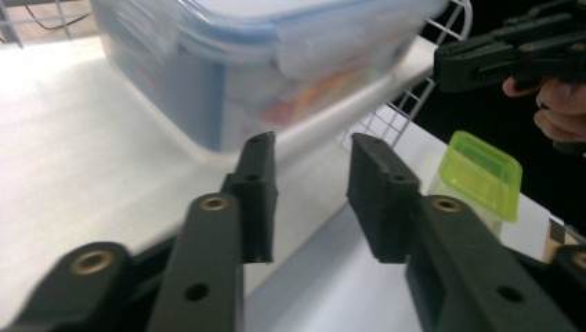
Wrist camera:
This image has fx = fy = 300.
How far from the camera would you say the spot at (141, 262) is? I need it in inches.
2.5 inches

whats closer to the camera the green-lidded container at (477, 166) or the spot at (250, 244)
the spot at (250, 244)

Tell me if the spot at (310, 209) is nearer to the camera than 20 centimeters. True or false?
false

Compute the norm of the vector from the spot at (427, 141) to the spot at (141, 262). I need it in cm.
55.5 centimeters

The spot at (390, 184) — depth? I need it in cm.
7.8 centimeters

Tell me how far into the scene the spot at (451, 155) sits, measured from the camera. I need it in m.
0.448 meters

